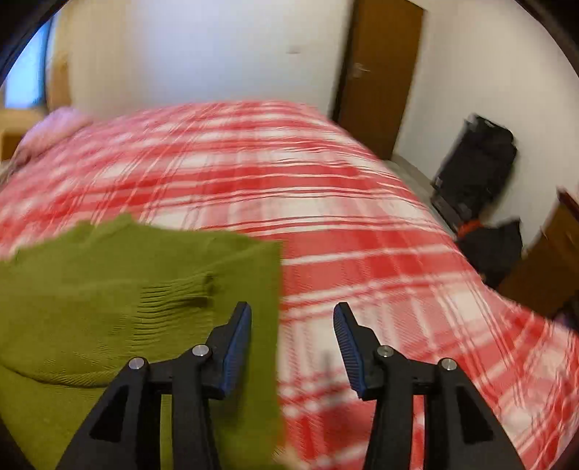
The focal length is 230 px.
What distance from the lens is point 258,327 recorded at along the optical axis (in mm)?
133

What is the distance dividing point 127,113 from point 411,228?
236.4cm

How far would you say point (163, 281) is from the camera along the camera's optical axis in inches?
5.81

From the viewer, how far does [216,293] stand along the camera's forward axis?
145 mm

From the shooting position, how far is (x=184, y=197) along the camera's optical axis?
0.855 feet

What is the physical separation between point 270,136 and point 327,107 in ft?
5.897

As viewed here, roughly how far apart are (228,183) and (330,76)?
2.043 meters

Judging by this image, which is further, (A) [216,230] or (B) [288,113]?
(B) [288,113]

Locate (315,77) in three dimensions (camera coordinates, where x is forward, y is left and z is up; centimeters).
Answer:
(167.8, -23.4, 145.7)

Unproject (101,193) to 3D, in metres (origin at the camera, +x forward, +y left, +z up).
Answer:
(0.255, 0.294, 0.071)

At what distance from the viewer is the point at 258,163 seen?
1.150 feet

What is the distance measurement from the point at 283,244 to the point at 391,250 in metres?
0.112

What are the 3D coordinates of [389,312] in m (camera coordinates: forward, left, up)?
(0.158, -0.080, -0.061)

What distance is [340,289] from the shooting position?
0.175 meters

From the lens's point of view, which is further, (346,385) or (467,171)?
(467,171)

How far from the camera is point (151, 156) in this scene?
363 millimetres

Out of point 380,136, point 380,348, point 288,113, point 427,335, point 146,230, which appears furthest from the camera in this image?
point 380,136

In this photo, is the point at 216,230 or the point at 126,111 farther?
the point at 126,111

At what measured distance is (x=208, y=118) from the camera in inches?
24.87

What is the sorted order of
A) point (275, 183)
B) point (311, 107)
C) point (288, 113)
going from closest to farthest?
point (275, 183)
point (288, 113)
point (311, 107)

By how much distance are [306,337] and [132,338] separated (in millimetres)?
122

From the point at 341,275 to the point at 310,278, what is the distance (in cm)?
2.7

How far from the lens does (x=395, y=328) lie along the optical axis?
147mm
